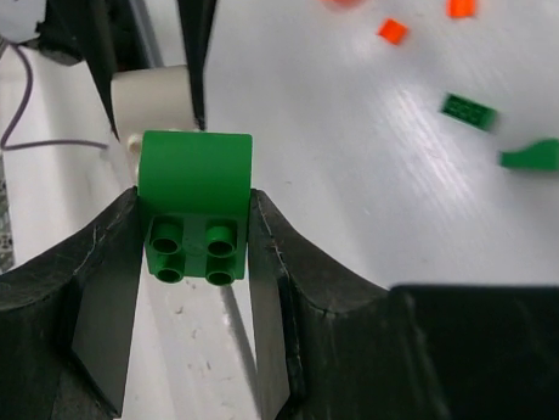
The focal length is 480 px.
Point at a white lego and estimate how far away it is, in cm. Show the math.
Pixel: (154, 100)
Edges: (117, 127), (193, 116)
Apparent span = sqrt((193 - 117)**2 + (127 - 116)**2) = 77 px
True span ~ 3.1 cm
Depth = focal length * true span / apparent span = 480 * 3.1 / 77 = 19.3 cm
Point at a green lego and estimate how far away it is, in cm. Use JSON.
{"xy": [196, 197], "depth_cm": 13.4}
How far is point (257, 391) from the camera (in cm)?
43.9
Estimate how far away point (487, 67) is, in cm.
32.6
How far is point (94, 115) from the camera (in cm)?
73.3
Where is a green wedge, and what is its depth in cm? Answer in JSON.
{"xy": [532, 157], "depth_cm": 29.0}
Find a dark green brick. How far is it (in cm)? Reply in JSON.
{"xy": [468, 108], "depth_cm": 32.6}
